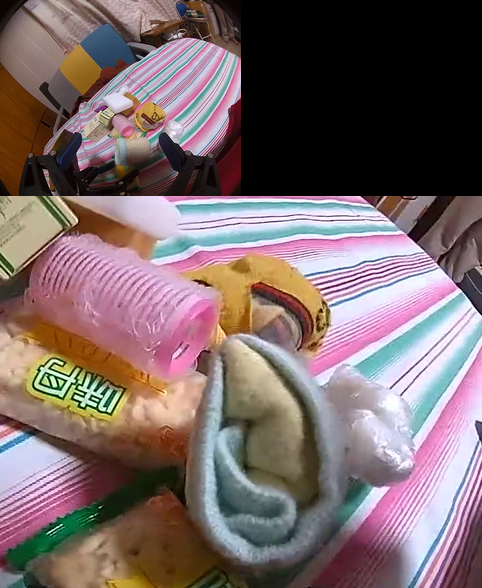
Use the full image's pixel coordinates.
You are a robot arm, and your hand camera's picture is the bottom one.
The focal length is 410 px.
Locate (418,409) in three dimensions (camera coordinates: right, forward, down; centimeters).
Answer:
(11.9, 25.7, 0.7)

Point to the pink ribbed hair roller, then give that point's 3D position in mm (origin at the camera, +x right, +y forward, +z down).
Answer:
(117,314), at (-38, 125, -26)

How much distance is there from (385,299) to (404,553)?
9.50 inches

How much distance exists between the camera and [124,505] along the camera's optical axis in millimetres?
117

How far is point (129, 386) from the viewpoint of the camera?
0.462 ft

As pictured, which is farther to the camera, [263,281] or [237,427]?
[263,281]

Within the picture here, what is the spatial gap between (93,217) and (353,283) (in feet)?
0.805

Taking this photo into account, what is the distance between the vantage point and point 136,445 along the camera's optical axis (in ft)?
0.438

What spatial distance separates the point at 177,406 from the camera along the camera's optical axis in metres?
0.145

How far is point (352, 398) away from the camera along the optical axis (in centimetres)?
18.0

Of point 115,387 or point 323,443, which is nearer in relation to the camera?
point 323,443

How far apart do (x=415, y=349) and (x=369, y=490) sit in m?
0.169

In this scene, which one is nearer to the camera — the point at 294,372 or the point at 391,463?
the point at 294,372

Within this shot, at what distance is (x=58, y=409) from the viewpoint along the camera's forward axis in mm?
128

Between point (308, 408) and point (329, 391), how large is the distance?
0.342 feet

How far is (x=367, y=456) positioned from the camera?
0.531 feet

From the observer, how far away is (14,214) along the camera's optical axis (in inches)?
4.14

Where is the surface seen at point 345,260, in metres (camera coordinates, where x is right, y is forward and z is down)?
(0.098, 0.360, -0.124)
